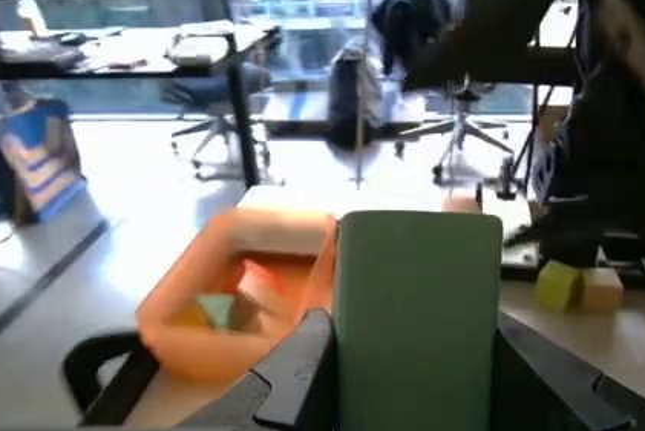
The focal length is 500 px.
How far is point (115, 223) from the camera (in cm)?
238.1
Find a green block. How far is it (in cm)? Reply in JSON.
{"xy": [415, 292], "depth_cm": 9.3}
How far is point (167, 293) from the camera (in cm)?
41.1
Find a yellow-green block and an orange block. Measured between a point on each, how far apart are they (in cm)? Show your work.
Yellow-green block: pixel (559, 278), depth: about 45.1 cm
Orange block: pixel (604, 284), depth: about 44.2 cm
Gap in the image plane: about 3.6 cm
Depth gap = 45.1 - 44.2 = 0.9 cm
Total distance = sqrt(gap in the image plane^2 + depth gap^2) = sqrt(3.6^2 + 0.9^2) = 3.7 cm
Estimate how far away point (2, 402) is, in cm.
149.4
